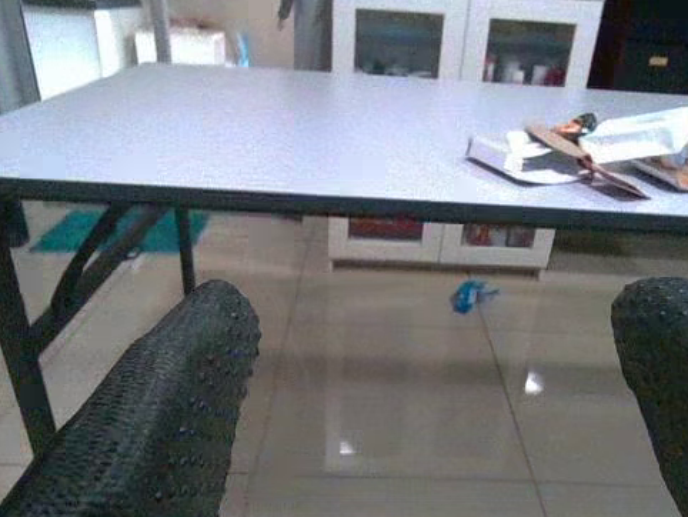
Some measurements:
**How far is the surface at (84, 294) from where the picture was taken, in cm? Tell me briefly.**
Close to 76.8 cm.

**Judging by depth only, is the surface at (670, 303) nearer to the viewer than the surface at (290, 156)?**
yes

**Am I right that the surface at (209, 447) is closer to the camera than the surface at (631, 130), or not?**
yes

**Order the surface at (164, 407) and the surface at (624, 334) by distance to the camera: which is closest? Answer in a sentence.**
I'd say the surface at (164, 407).

